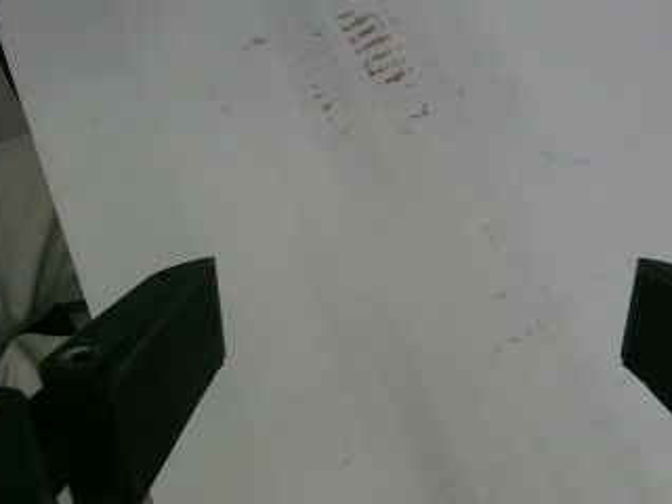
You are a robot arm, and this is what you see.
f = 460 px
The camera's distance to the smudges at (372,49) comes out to 0.328 m.
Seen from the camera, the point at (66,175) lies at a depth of 0.310 m.
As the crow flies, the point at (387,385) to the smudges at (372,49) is 0.233 m.
